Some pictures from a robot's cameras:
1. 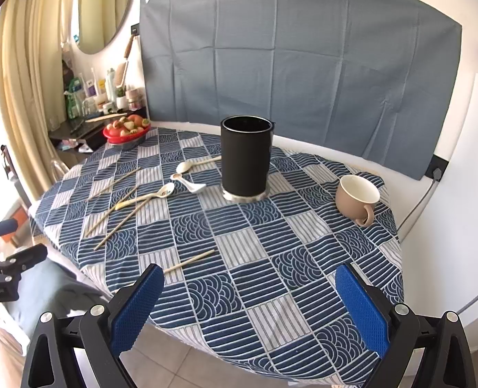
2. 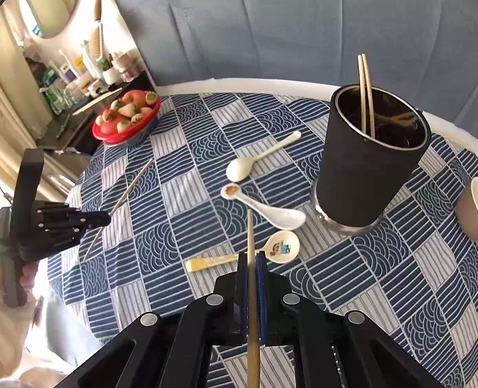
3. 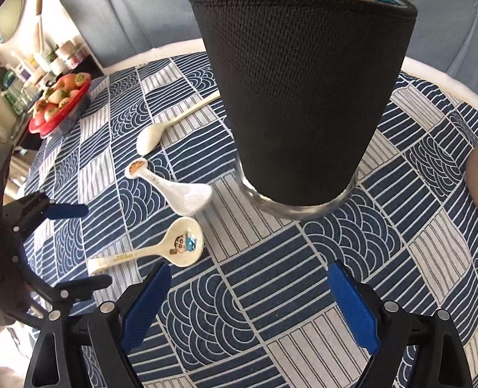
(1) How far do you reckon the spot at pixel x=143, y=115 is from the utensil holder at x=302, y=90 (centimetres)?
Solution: 28.0 cm.
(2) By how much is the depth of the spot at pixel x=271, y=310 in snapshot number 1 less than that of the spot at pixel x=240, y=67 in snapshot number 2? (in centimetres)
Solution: 21.2 cm.
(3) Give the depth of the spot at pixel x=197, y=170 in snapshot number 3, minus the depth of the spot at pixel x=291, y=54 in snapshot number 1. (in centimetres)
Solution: -31.6 cm.
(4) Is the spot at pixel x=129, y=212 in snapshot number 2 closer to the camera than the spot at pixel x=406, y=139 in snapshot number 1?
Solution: Yes.
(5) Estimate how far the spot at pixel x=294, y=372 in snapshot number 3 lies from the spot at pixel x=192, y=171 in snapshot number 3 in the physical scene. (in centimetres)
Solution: 21.0 cm.
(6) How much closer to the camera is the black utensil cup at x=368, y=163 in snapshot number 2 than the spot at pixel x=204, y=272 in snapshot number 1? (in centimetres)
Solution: 17.4 cm.
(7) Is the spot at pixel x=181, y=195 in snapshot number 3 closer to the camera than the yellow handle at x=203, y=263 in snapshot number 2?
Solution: Yes.
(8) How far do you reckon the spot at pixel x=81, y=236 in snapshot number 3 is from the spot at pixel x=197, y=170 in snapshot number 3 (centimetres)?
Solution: 17.5 cm.
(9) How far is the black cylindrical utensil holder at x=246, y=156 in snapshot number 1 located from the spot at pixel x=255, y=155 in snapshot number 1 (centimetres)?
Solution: 1.8 cm.
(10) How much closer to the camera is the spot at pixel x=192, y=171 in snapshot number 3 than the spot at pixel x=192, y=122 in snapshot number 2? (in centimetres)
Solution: 23.7 cm.
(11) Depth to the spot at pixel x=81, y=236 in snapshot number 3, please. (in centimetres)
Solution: 21.0 cm.
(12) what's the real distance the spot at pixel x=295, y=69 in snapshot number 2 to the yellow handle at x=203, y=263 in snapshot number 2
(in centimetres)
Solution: 46.8 cm.
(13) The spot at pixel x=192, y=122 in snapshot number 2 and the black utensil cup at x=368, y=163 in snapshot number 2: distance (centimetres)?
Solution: 39.1 cm.
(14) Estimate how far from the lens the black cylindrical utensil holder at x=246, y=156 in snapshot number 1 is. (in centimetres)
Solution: 40.0 cm.
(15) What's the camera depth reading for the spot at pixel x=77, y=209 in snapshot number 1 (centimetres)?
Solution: 43.4 cm.
